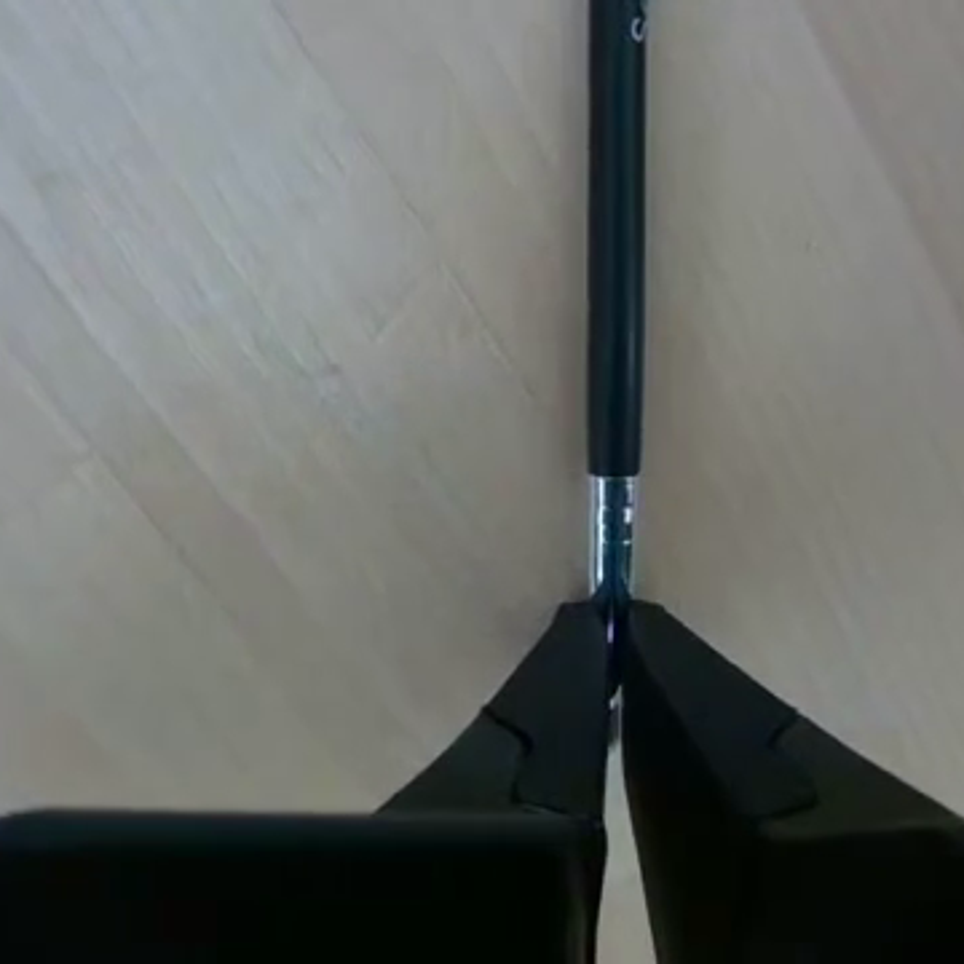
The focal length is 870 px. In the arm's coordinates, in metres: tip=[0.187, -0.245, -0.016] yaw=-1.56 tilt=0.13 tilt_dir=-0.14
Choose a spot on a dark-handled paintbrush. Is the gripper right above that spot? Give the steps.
Dark-handled paintbrush: pixel (619, 242)
Spot straight below the gripper: (605, 641)
Gap right in the picture ≈ 0.000 m
Gap up in the picture ≈ 0.048 m
Picture right, in the arm's axes = (cos(yaw), sin(yaw)) = (cos(-1.56), sin(-1.56)) = (0.011, -1.000)
Picture up, in the arm's axes = (-sin(yaw), cos(yaw)) = (1.000, 0.011)
Move = gap right × picture right + gap up × picture up = 0.000 × (0.011, -1.000) + 0.048 × (1.000, 0.011) = (0.048, 0.001) m
New position = tip + move = (0.187, -0.245) + (0.048, 0.001) = (0.235, -0.244) m
Length of the move = √(0.048² + 0.001²) = 0.048 m
Lined up (within 0.02 m)? 0.048 ≥ 0.02, so no
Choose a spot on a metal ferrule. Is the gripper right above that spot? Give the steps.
Metal ferrule: pixel (609, 526)
Spot straight below the gripper: (605, 641)
Gap right in the picture ≈ -0.001 m
Gap up in the picture ≈ 0.017 m
Picture right, in the arm's axes = (cos(yaw), sin(yaw)) = (cos(-1.56), sin(-1.56)) = (0.011, -1.000)
Picture up, in the arm's axes = (-sin(yaw), cos(yaw)) = (1.000, 0.011)
Move = gap right × picture right + gap up × picture up = -0.001 × (0.011, -1.000) + 0.017 × (1.000, 0.011) = (0.017, 0.001) m
New position = tip + move = (0.187, -0.245) + (0.017, 0.001) = (0.204, -0.244) m
Length of the move = √(0.017² + 0.001²) = 0.017 m
Lined up (within 0.02 m)? 0.017 < 0.02, so yes
